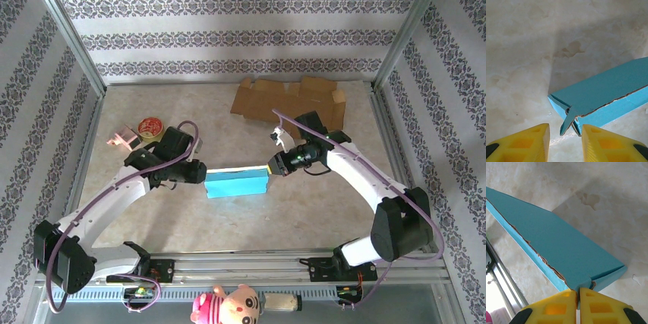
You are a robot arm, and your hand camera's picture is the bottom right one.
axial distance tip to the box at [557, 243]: 7 centimetres
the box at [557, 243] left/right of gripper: left
